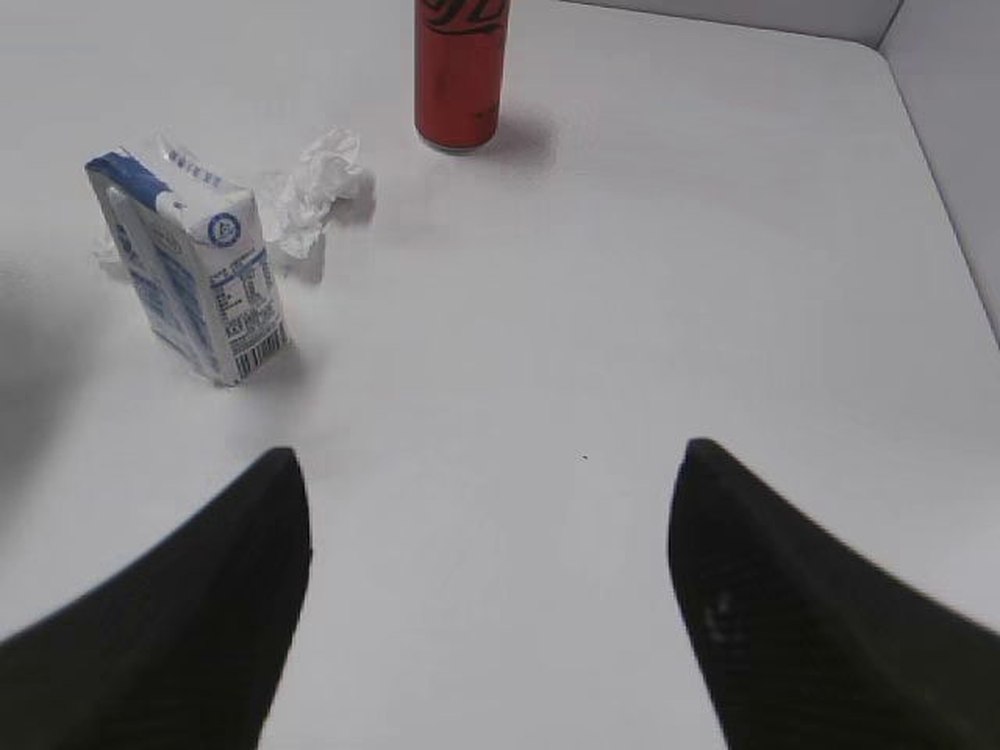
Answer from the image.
- Going 300 mm along the direction the fingers point: short of the carton seen at 200,274 still? Answer yes or no.
- No
- Should the hand be moved left or right to match up with the carton seen at 200,274? Tell me briefly.
- Left for the carton seen at 200,274.
